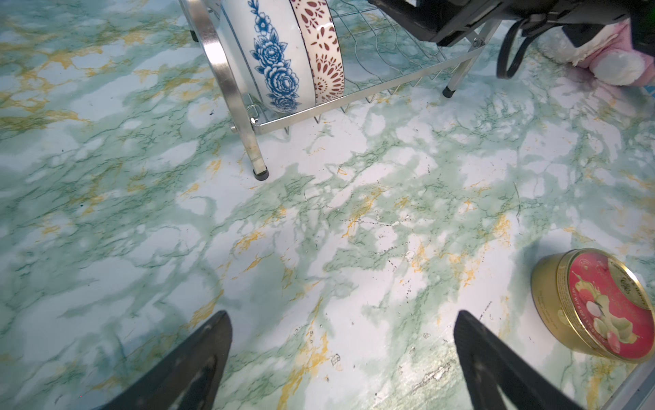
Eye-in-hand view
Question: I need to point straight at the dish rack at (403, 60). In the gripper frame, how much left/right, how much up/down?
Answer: right by 11.1cm; up by 9.9cm

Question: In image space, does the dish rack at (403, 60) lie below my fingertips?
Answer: no

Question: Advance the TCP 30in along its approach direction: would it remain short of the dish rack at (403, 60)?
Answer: no

